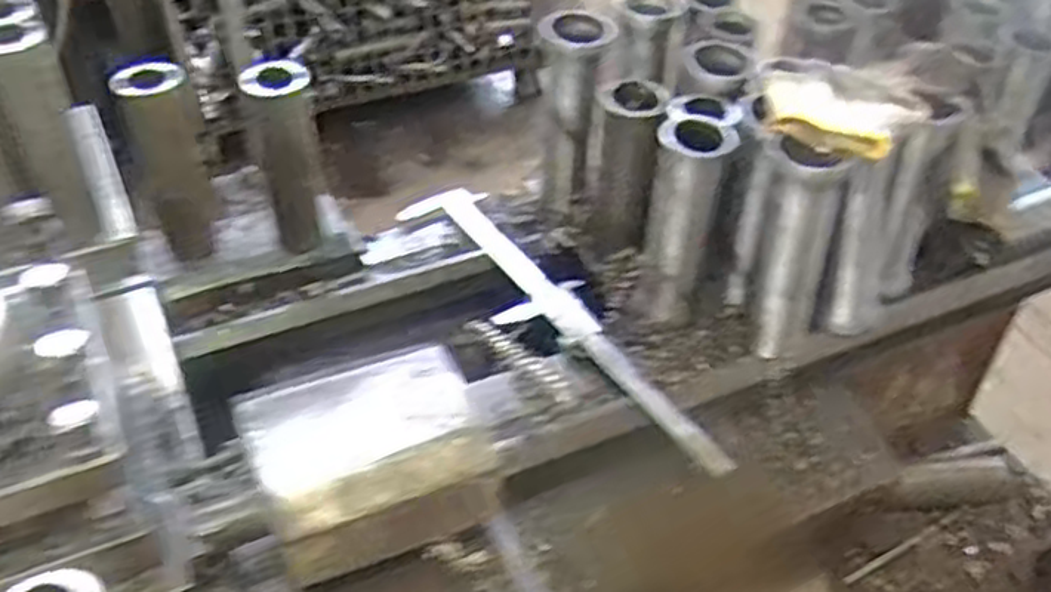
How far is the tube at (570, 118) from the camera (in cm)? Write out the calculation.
Endpoints: (565, 9), (565, 211)
True size ≈ 18.6 cm
Size in the image = 211 - 9 = 202 px
Focal length ≈ 970 px
Depth = focal length × true size / size in the image = 970 × 18.6 / 202 = 89.3 cm
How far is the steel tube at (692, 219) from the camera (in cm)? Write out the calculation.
Endpoints: (705, 118), (647, 317)
True size ≈ 16.9 cm
Size in the image = √((705 - 647)² + (317 - 118)²) = 207 px
Depth = focal length × true size / size in the image = 970 × 16.9 / 207 = 79.2 cm
